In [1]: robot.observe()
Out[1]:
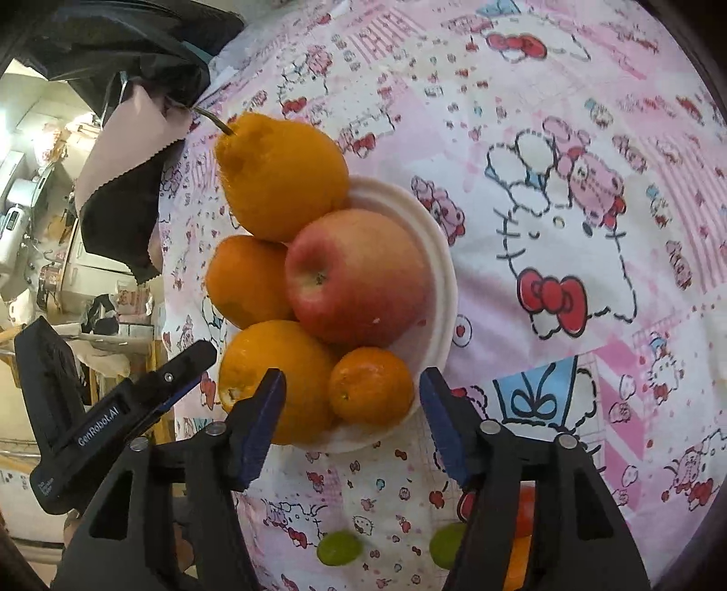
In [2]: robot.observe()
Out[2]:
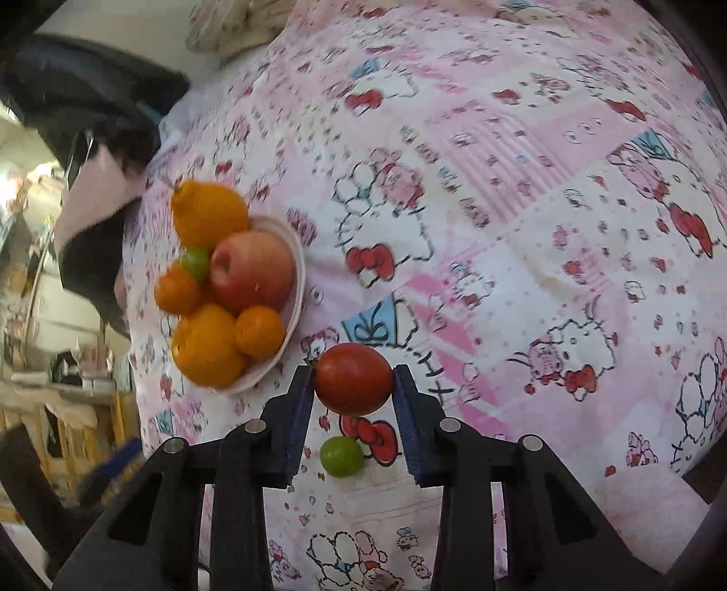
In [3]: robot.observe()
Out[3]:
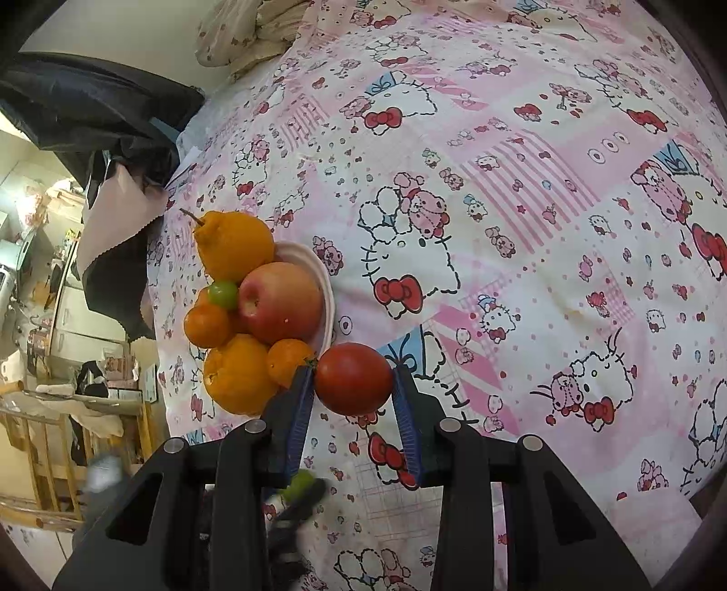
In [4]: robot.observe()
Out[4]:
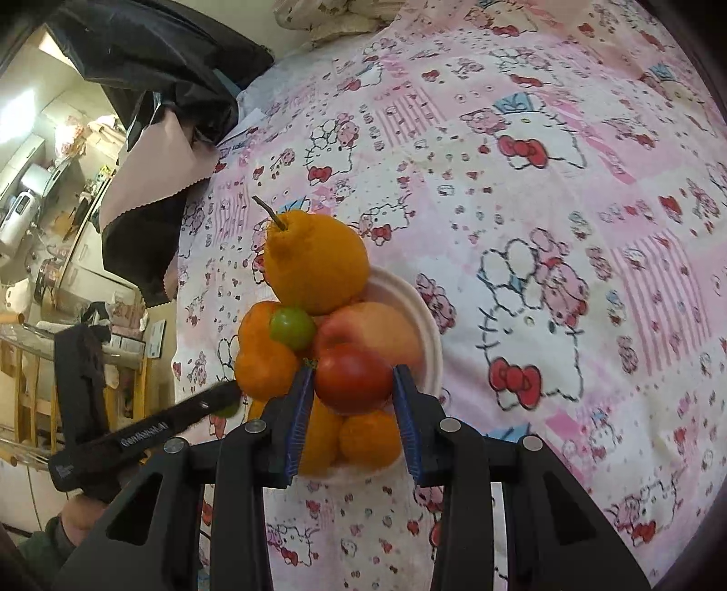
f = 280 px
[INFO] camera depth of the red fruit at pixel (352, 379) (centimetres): 11.0
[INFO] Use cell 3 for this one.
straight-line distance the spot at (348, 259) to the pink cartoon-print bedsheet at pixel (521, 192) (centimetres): 17.3
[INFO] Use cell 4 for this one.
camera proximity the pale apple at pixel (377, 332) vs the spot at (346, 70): pale apple at pixel (377, 332)
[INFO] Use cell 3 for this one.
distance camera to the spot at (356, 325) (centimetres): 25.5
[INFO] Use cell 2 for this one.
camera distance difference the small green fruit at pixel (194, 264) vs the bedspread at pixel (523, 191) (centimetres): 6.1
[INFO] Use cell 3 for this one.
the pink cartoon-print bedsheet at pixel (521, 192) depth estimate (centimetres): 18.4
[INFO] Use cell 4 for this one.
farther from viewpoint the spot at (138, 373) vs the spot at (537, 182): spot at (138, 373)
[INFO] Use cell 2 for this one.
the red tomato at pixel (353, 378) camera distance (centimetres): 10.6
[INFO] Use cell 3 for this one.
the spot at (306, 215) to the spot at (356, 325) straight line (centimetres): 15.1
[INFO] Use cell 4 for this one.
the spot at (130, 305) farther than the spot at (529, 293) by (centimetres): 162.2
